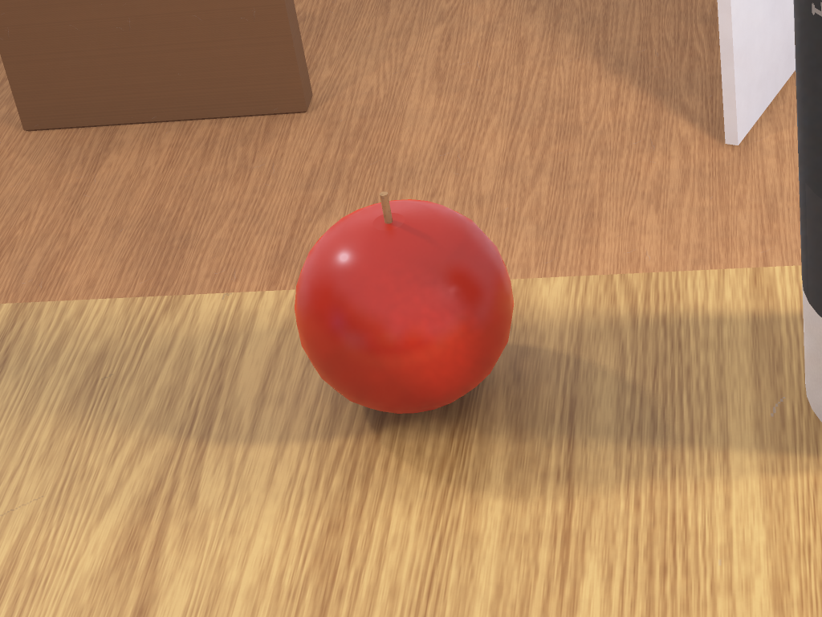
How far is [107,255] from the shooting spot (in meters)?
1.86

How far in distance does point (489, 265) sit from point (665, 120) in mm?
1398

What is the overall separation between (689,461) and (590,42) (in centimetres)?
159.2

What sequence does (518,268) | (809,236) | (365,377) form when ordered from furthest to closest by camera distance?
(518,268) > (365,377) > (809,236)

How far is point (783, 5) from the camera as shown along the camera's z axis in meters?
1.89

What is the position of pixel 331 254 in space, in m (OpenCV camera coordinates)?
(-0.024, -0.017, 0.556)

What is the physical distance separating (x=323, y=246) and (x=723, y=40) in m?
1.30

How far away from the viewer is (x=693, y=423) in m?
0.56

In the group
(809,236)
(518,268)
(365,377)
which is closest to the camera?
(809,236)

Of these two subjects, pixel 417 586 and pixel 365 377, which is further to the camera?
pixel 365 377

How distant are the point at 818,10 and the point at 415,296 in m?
0.15

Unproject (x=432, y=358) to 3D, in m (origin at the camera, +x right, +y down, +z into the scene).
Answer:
(0.006, 0.015, 0.546)

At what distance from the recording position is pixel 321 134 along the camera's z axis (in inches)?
78.98

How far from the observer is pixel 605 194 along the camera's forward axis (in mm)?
1818

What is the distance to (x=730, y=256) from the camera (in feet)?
5.57

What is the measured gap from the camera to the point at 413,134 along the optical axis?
77.77 inches

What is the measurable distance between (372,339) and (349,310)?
11 millimetres

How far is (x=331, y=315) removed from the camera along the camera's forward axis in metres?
0.55

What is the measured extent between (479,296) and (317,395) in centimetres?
7.7

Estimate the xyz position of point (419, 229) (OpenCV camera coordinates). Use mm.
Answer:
(3, -24, 553)

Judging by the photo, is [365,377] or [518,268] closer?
[365,377]

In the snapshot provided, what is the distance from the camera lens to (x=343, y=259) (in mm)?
551
